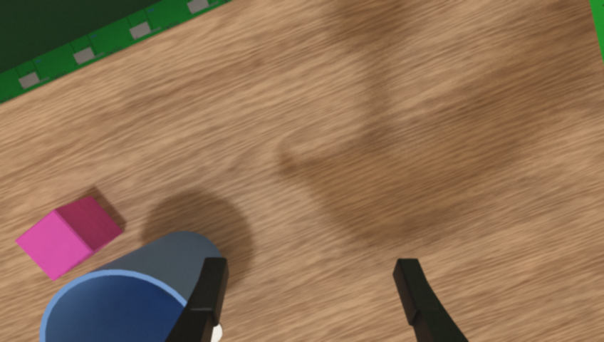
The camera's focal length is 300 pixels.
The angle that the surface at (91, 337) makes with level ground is 81 deg.
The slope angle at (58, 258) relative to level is 0 deg.
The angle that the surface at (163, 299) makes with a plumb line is 9 deg.
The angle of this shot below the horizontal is 80 deg.
